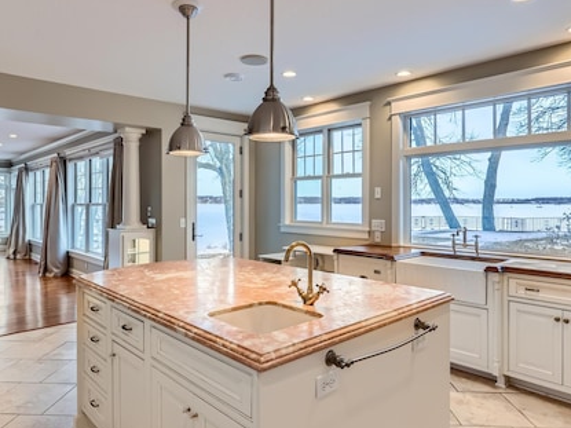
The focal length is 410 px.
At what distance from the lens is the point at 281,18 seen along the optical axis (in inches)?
107

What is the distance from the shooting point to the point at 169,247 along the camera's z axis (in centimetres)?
496

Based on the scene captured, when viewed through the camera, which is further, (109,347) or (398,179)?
(398,179)

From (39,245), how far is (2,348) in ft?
20.1

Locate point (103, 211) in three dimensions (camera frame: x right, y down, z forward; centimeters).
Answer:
(-295, -5, 664)

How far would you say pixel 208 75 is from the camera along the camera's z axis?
3.89m

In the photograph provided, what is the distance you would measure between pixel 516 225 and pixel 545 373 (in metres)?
1.23

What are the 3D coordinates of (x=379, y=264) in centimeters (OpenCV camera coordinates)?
(82, 45, 371)

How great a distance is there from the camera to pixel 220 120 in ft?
17.5

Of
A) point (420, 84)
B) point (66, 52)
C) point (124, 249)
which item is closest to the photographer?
point (66, 52)

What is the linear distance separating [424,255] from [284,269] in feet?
5.23

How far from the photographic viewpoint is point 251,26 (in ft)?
9.32

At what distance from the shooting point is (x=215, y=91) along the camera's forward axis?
449 cm

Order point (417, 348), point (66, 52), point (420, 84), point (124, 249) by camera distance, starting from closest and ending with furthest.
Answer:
point (417, 348)
point (66, 52)
point (420, 84)
point (124, 249)

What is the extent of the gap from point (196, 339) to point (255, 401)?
1.06 feet

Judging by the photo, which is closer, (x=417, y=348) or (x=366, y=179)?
(x=417, y=348)

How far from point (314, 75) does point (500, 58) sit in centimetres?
160

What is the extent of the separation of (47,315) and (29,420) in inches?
103

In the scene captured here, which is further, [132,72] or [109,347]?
[132,72]

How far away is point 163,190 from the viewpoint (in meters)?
4.86

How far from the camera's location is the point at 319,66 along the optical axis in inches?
147

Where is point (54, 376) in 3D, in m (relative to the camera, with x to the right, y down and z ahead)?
(-1.83, 1.28, 3.28)

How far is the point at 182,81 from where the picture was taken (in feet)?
13.5
